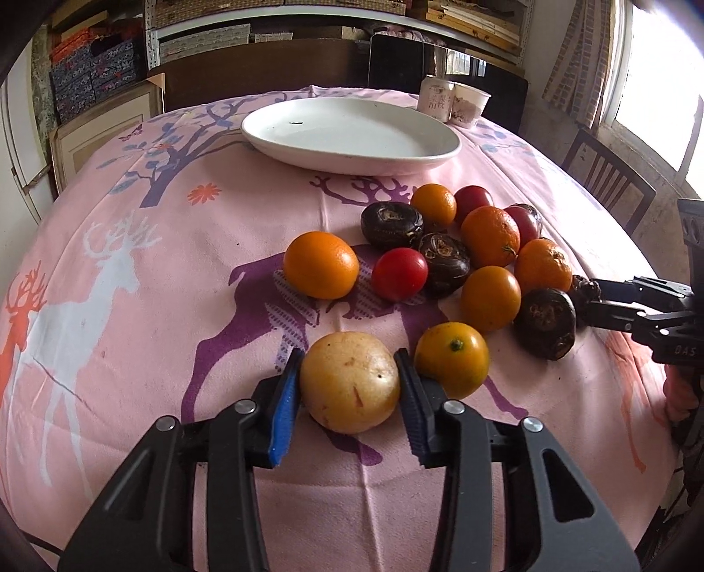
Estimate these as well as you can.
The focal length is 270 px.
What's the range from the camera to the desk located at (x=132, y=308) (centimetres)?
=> 13.2 cm
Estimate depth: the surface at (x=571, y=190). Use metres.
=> 0.307 m
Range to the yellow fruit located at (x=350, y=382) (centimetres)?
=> 9.1 cm
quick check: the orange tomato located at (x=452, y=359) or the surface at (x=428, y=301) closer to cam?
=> the orange tomato located at (x=452, y=359)
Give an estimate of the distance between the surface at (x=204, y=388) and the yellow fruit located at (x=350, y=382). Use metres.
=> 0.076 m
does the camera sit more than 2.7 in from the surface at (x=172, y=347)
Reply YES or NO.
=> YES
